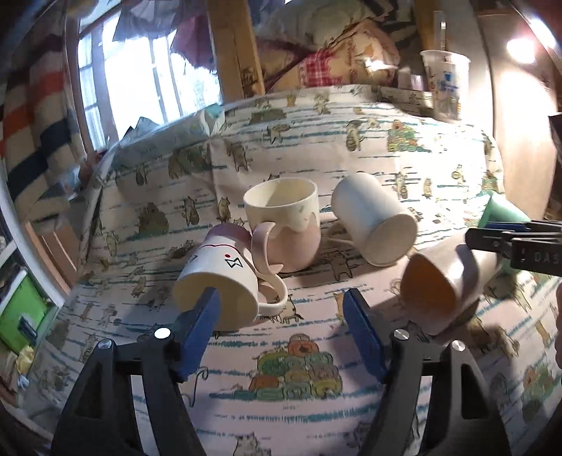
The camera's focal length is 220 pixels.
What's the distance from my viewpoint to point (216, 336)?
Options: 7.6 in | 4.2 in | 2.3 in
7.6 in
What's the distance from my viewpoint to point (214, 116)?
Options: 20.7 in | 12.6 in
12.6 in
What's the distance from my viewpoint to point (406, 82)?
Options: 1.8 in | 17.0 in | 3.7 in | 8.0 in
17.0 in
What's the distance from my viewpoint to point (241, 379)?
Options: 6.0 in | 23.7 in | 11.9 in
6.0 in
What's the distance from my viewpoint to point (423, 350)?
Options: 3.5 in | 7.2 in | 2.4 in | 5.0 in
2.4 in
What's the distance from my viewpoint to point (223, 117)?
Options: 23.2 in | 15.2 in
15.2 in
